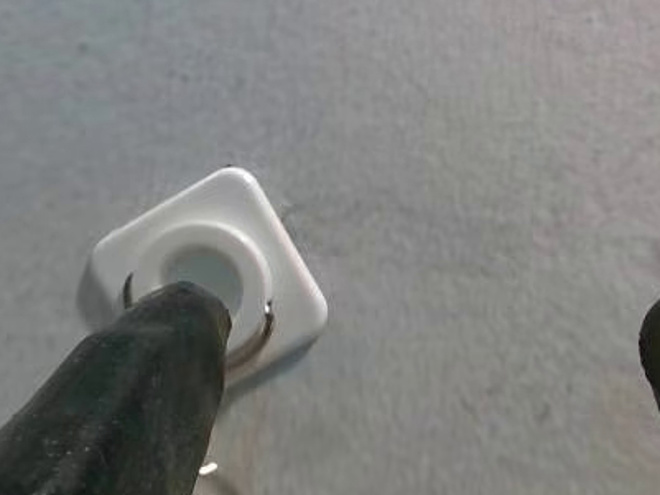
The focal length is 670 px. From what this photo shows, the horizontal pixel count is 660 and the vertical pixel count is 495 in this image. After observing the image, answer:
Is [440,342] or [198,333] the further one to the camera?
[440,342]

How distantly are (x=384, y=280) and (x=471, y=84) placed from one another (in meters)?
0.044

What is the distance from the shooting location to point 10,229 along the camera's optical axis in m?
0.149

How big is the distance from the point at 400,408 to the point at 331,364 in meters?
0.017

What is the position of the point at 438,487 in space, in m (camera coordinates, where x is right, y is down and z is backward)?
(0.023, 0.051, -0.141)

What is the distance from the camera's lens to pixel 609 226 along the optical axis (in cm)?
13.2

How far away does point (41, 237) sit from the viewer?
5.84 inches

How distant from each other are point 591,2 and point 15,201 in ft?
0.414

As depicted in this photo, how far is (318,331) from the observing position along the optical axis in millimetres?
139

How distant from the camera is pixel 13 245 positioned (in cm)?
14.9

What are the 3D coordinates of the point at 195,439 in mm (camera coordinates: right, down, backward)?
(-18, 25, -88)

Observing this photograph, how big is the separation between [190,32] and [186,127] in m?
0.020

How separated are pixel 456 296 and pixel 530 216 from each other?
0.073 feet

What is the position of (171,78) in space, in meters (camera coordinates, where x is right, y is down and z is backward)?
(-0.033, -0.035, -0.143)

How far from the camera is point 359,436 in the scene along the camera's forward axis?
142mm

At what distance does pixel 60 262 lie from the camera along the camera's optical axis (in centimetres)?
14.8

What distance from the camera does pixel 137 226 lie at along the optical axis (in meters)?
0.143

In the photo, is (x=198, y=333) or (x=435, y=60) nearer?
(x=198, y=333)

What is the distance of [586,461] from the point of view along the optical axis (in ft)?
0.447

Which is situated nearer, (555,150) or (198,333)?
(198,333)

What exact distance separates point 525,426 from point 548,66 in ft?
0.243
